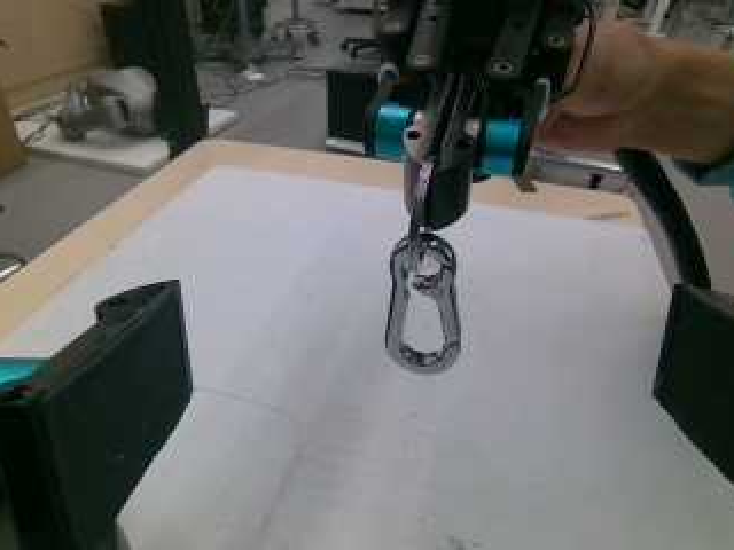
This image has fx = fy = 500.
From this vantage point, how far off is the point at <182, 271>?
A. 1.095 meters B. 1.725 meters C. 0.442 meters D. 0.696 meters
C
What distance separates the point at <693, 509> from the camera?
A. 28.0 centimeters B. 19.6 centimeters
A
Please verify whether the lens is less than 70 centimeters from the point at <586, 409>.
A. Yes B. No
A
